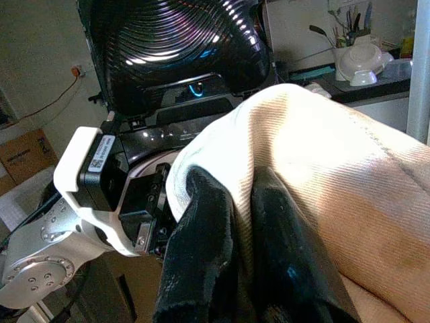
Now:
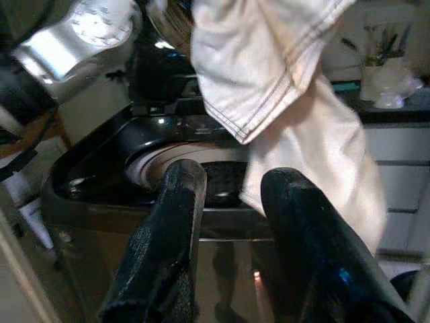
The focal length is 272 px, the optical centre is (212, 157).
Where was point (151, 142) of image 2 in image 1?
[138, 156]
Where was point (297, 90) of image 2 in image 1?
moved
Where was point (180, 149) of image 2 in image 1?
[168, 157]
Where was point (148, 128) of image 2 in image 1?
[134, 143]
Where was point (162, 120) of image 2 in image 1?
[146, 133]
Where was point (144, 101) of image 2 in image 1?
[125, 117]
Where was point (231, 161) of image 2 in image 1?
hidden
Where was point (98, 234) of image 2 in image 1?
hidden
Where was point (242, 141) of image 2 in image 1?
moved
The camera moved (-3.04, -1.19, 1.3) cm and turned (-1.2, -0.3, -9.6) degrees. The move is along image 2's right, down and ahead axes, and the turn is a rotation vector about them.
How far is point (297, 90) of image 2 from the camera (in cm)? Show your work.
Match in image 1: it moved, so can't triangulate
Depth by eye ≈ 24.0 cm
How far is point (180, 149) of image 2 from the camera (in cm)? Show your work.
Match in image 1: (168, 157)
Lens distortion: small
With the camera's turn undone = (168, 157) rotated by (1.2, 0.3, 9.6) degrees = (171, 144)
Parallax in x = 171 − 180 = -9 px, too small to triangulate
Depth by eye ≈ 79.9 cm
